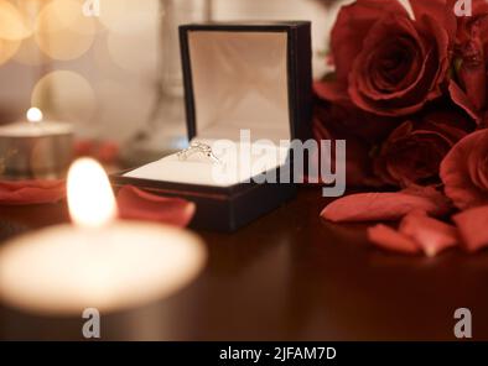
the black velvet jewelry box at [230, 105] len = 0.095 m
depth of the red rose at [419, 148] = 0.393 m
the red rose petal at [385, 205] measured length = 0.048 m
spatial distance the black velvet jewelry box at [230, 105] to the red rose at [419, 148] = 0.095 m
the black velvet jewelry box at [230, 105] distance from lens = 0.443 m
